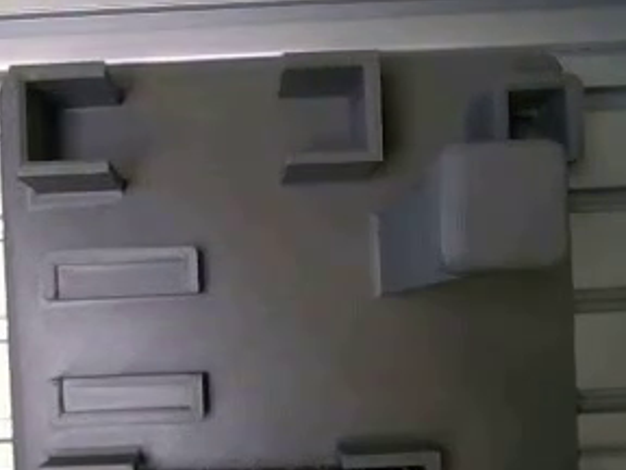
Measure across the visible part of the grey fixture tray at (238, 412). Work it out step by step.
Actual size ≈ 21.6 cm
Opposite edges: (12, 339), (572, 316)
Apparent size = √((572 − 12)² + (339 − 316)²) = 560 px
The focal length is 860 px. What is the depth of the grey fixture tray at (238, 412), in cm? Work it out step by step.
Distance = focal length × actual size / apparent size = 860 × 21.6 / 560 = 33.2 cm
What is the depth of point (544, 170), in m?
0.190
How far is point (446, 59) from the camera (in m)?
0.329
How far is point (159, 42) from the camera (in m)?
0.334
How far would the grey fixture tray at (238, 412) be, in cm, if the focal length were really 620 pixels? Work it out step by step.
Distance = focal length × actual size / apparent size = 620 × 21.6 / 560 = 23.9 cm
